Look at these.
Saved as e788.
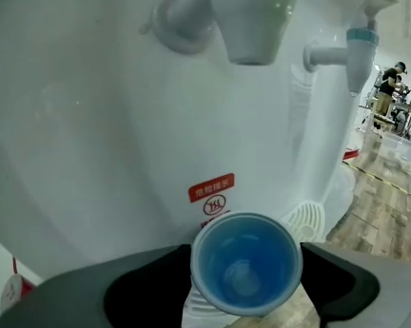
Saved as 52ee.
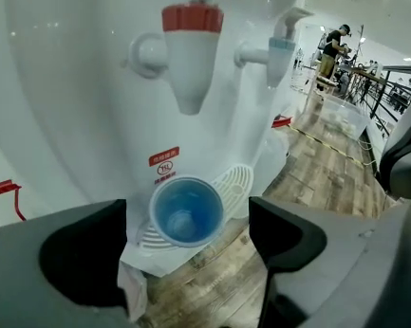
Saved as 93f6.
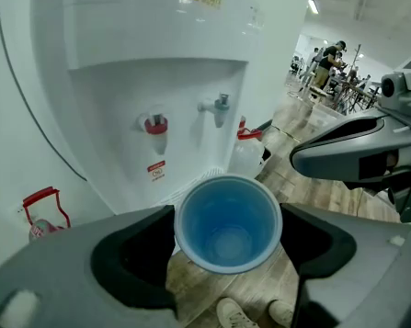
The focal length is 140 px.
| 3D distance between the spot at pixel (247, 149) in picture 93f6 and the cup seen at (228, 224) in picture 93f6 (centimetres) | 44.6 |
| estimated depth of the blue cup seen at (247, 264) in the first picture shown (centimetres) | 8.7 |
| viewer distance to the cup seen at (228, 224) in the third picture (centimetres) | 12.4 |
